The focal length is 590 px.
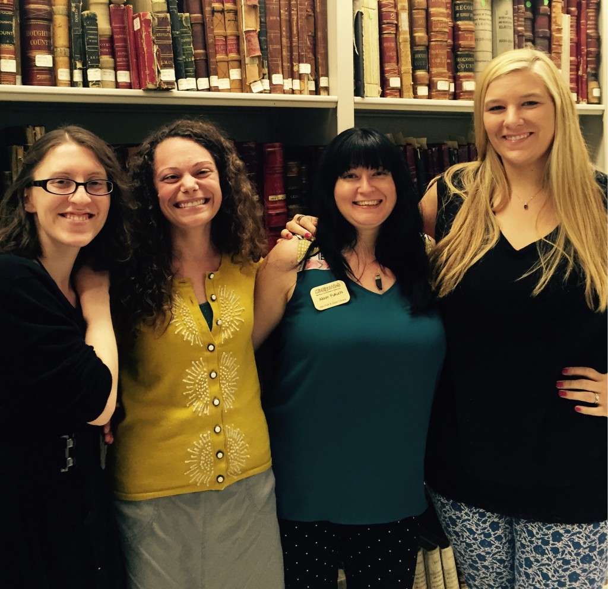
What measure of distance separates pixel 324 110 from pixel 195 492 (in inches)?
48.1

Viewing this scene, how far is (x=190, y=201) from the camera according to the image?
1390 mm

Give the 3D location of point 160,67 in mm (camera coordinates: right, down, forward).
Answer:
(-385, -606, 1574)

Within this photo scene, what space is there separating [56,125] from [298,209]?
0.85 metres

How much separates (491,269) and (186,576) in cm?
104

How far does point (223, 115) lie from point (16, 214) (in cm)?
112

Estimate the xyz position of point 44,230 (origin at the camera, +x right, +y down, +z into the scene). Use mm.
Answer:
(-536, -133, 1213)

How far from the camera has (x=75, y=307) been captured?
1.29 m

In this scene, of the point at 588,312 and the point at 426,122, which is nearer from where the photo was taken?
the point at 588,312

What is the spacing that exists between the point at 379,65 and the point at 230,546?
1.51m

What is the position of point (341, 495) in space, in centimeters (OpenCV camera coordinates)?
(10, 52, 153)

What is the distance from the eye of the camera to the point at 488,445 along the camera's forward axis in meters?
1.52

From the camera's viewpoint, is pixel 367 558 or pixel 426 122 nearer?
pixel 367 558

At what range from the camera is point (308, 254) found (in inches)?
61.5

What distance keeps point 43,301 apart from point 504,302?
3.41ft

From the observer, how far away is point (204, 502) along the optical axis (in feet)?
4.57

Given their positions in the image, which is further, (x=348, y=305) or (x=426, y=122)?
(x=426, y=122)

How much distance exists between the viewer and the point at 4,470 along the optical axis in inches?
45.3

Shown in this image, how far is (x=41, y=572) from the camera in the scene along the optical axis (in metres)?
1.18

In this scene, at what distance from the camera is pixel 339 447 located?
1.52m

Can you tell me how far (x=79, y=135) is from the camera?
1.25 m
